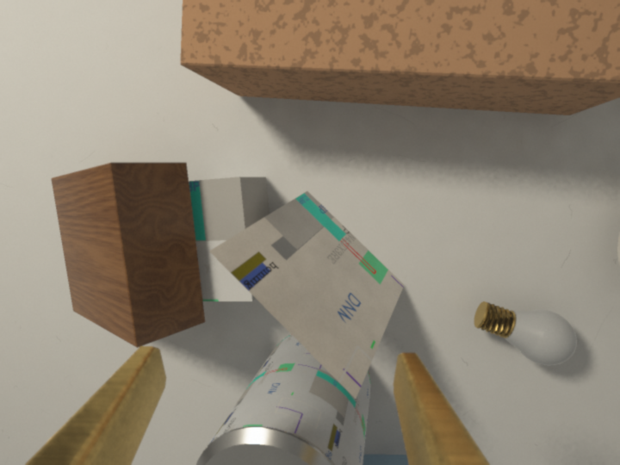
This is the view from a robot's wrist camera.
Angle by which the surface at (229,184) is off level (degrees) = 0
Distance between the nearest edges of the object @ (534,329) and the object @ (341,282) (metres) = 0.045
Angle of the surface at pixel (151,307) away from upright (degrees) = 29
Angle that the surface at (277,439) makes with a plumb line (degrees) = 45
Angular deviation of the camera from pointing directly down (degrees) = 15
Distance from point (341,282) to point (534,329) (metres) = 0.108
